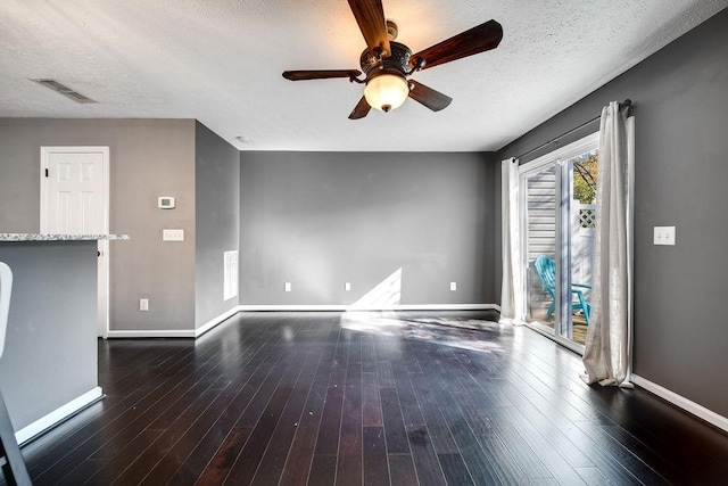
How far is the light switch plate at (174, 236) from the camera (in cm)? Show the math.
Endpoints: (162, 235), (184, 235)
True span: about 24.6 cm
Span in pixels = 184 - 162 = 22 px
Focal length: about 340 px
Distance from the camera = focal length * true span / span in pixels = 340 * 24.6 / 22 = 380.2 cm
